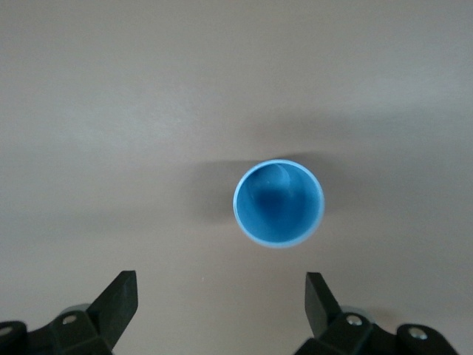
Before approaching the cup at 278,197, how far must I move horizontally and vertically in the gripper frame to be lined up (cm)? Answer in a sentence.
The gripper should go 5.9 cm to the right and 2.4 cm up.

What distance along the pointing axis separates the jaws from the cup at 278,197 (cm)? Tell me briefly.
Close to 19.7 cm.

